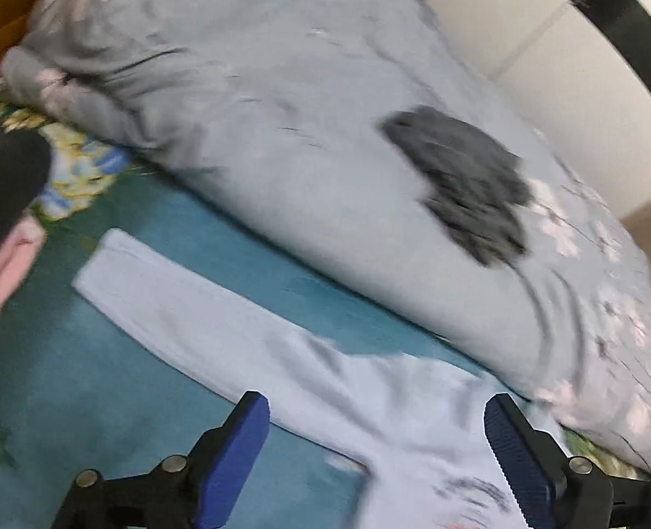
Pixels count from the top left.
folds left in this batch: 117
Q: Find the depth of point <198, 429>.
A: Maybe 26.4 centimeters.
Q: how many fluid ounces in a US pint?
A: 16 fluid ounces
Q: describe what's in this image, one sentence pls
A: A gripper is over a pale long-sleeved garment spread on teal fabric, next to grey floral bedding with a crumpled dark grey cloth on it.
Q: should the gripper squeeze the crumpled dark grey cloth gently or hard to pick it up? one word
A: Gently
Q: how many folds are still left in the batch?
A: 117 folds
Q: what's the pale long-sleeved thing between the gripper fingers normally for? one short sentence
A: It's worn on the upper body as clothing.
